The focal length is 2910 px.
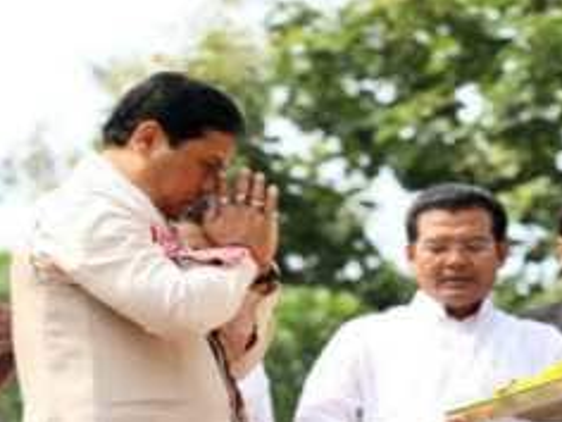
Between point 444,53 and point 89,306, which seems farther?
point 444,53

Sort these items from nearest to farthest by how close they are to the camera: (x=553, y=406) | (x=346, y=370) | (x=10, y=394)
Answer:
(x=553, y=406) < (x=346, y=370) < (x=10, y=394)

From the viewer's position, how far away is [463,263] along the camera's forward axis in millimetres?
6856

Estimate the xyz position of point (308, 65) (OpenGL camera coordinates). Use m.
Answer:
(0.17, 0.91, -18.15)

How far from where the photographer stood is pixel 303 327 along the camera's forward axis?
16610 millimetres

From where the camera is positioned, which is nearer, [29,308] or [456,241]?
[29,308]

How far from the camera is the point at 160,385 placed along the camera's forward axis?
5387 millimetres

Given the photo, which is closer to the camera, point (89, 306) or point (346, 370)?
point (89, 306)

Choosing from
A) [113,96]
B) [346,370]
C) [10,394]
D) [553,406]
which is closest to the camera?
[553,406]

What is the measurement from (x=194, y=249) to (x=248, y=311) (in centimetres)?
37

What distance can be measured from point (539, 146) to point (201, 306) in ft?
38.8

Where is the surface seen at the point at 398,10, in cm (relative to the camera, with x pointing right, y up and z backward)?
(73, 124, -1809)

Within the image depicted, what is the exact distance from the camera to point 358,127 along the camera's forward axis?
17794 mm

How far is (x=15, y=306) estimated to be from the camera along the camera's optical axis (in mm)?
5585

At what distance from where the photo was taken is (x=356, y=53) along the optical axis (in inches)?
713

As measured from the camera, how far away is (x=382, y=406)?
22.3 ft

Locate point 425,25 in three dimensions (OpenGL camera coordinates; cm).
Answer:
(89, 115, -1802)

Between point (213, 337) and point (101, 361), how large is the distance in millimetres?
460

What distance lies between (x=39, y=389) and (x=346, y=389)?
1.53 metres

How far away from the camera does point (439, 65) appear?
17.5 meters

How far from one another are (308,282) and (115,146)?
12.5m

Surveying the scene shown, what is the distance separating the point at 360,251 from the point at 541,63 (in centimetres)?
182

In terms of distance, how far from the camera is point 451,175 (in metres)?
17.2
